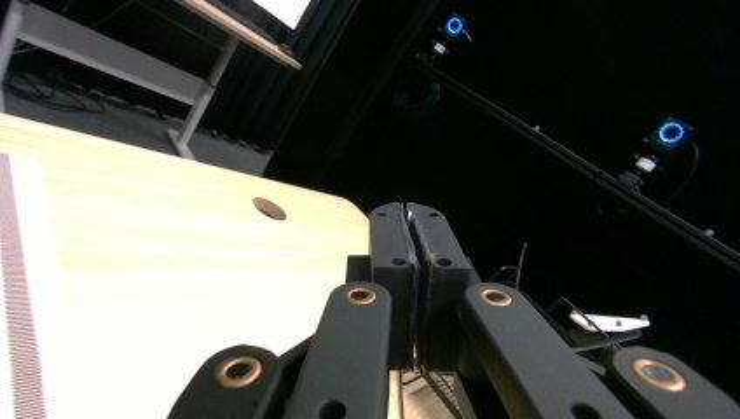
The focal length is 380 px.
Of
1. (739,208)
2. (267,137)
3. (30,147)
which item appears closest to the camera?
(30,147)

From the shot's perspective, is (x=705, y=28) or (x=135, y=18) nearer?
(x=705, y=28)

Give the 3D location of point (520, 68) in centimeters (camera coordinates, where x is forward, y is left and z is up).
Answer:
(137.7, -55.0, 51.4)

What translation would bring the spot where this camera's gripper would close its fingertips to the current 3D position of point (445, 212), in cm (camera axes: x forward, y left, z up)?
(140.7, -29.4, -0.2)

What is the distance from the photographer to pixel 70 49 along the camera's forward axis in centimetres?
153.7

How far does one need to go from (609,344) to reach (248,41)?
1.62m

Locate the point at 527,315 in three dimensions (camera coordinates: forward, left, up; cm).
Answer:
(6.5, -2.7, -1.8)

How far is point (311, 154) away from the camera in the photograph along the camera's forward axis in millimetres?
1723

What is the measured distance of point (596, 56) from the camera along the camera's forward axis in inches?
48.41

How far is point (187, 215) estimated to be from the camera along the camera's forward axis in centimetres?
37.8

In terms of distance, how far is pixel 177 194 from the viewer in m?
0.40

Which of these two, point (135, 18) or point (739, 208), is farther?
point (135, 18)

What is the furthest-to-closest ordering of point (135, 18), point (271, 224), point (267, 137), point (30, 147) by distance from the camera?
1. point (267, 137)
2. point (135, 18)
3. point (271, 224)
4. point (30, 147)

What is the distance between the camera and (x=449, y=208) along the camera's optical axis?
59.50 inches

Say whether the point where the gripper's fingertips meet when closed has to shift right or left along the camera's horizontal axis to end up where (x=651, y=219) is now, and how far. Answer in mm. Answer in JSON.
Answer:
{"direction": "right", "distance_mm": 795}

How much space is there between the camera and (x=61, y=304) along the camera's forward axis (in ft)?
0.74

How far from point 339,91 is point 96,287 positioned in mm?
1470

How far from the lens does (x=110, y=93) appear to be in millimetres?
2034

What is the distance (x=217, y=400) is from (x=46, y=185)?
1.134ft

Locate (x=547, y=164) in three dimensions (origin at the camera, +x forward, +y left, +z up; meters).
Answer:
(1.299, -0.608, 0.154)

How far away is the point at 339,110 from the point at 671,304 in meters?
1.35

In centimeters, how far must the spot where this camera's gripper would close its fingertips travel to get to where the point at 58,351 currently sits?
21.1

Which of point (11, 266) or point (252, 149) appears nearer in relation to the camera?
point (11, 266)

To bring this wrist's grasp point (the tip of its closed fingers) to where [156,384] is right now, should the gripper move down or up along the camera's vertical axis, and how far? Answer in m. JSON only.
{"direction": "down", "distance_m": 0.095}

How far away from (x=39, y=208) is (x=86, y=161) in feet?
0.31

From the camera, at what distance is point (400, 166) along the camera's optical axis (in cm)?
167.5

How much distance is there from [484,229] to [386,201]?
465 mm
